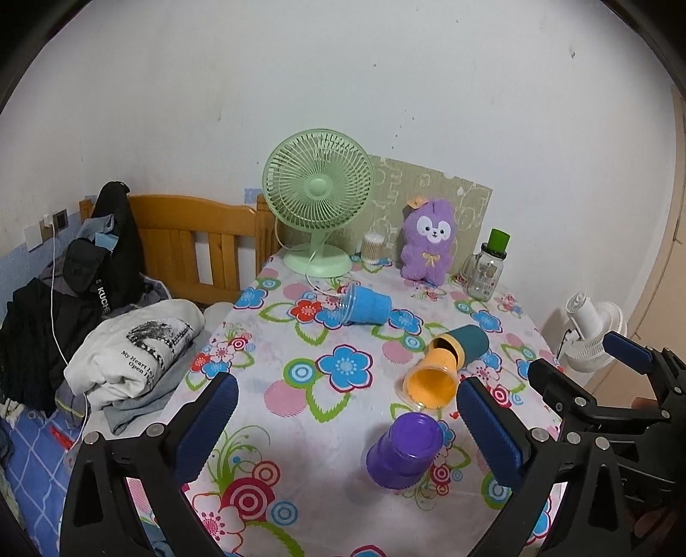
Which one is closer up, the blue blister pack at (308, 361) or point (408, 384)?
I don't see the blue blister pack anywhere in the frame.
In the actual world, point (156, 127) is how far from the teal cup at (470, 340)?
About 104.0 centimeters, straight-line.
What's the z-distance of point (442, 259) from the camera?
About 63.2 centimeters from the camera.
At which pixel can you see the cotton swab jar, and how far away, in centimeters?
(370, 248), 69.4 centimeters
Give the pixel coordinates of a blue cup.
(367, 304)
